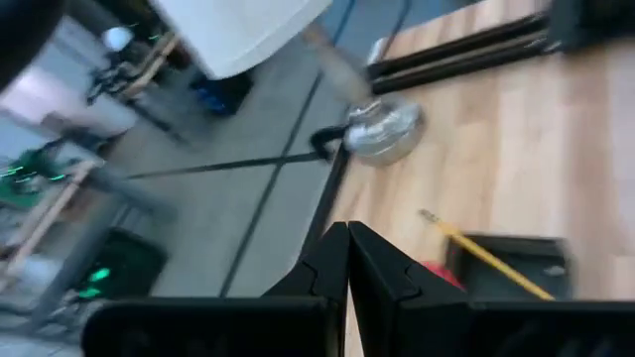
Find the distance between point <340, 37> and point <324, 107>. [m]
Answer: 0.84
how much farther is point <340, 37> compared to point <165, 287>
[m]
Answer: 0.39
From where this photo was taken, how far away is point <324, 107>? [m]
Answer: 2.34
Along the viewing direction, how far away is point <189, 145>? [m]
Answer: 3.63
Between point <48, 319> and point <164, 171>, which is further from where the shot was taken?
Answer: point <164, 171>
